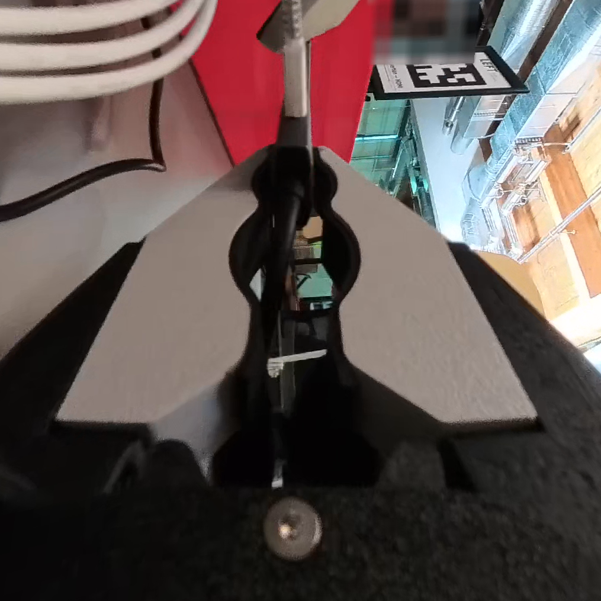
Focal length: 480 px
the surface at (x=86, y=167) depth estimate	12.8 centimeters.
distance between the surface at (x=190, y=304) and the surface at (x=462, y=463)	4.7 centimeters.
the surface at (x=190, y=304) or the surface at (x=530, y=530) farther away	The surface at (x=190, y=304).
the surface at (x=169, y=251) camera range	9.3 centimeters.
